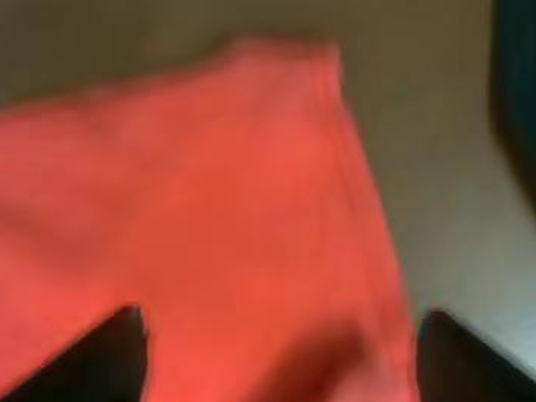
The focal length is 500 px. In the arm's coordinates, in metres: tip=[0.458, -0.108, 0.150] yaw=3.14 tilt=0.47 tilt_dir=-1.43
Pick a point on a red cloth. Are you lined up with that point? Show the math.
Red cloth: at (168, 192)
Where the gripper would land: (303, 230)
Gap right in the image ≈ -0.071 m
Gap up in the image ≈ 0.019 m
Image right, in the arm's axes = (cos(yaw), sin(yaw)) = (cos(3.14), sin(3.14)) = (-1.000, 0.002)
Image up, in the arm's axes = (-sin(yaw), cos(yaw)) = (-0.002, -1.000)
Move = gap right · image right + gap up · image up = -0.071 · (-1.000, 0.002) + 0.019 · (-0.002, -1.000) = (0.071, -0.019) m
Goal = tip + move = (0.458, -0.108) + (0.071, -0.019) = (0.529, -0.127) m
Distance to move = √(0.071² + (-0.019)²) = 0.073 m
Lined up (within 0.02 m)? 0.073 ≥ 0.02, so no
